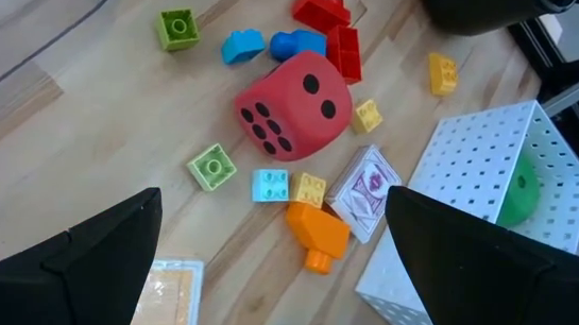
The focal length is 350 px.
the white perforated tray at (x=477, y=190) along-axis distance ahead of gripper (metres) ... 0.227
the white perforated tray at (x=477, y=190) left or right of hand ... right
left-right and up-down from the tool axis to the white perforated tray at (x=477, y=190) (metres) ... 0.235 to the right, then 0.119 down
